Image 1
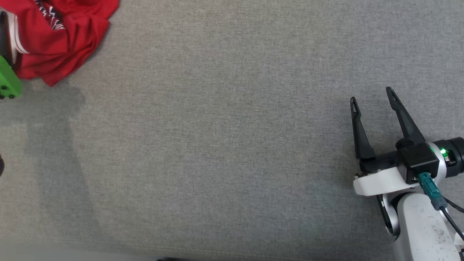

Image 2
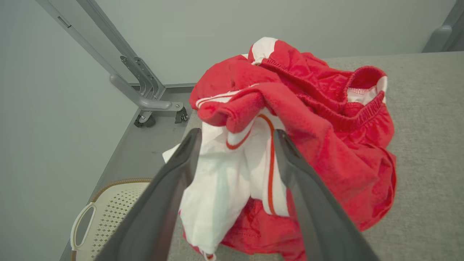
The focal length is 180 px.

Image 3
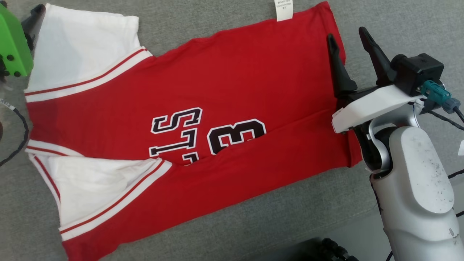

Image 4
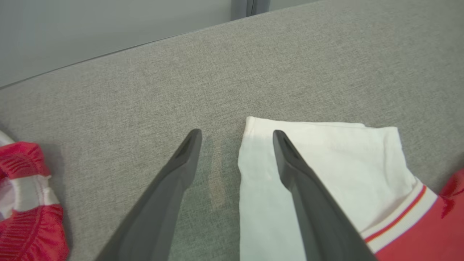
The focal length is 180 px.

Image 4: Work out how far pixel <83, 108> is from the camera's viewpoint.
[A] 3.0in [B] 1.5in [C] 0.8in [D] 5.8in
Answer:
[D] 5.8in
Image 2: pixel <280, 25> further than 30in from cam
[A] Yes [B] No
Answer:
[B] No
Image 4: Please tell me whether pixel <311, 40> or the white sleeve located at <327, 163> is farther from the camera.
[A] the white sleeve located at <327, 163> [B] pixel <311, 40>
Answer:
[B] pixel <311, 40>
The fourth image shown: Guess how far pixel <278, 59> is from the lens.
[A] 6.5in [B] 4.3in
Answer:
[A] 6.5in
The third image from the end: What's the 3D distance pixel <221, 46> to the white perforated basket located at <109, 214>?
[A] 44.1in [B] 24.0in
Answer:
[B] 24.0in
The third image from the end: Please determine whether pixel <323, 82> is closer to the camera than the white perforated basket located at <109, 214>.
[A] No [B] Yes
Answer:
[B] Yes
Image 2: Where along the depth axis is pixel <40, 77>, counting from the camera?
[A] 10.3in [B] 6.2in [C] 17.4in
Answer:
[C] 17.4in
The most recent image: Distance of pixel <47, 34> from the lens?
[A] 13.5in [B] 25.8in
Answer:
[A] 13.5in
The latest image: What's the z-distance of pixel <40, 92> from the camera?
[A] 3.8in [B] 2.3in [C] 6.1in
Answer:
[C] 6.1in
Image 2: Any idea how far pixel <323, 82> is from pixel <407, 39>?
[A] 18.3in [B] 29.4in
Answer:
[A] 18.3in
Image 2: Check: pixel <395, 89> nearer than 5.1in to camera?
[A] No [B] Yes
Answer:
[A] No
